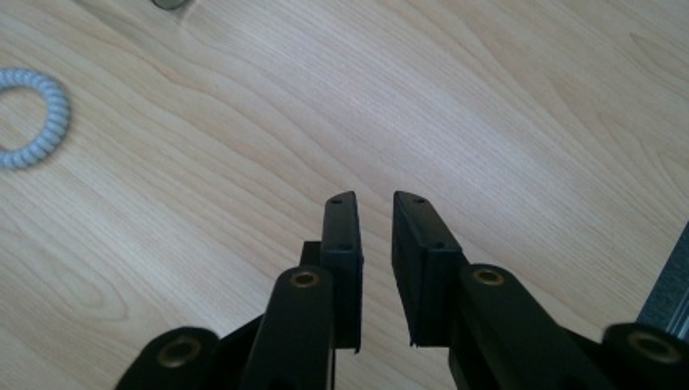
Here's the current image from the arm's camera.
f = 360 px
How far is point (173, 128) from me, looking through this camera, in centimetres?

18.8 centimetres.

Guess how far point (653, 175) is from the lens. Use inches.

8.0 inches.

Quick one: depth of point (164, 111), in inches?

7.4 inches.

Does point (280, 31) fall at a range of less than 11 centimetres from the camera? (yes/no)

No.

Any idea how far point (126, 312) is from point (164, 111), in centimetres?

10.4 centimetres.

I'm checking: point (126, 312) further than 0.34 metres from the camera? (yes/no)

No.

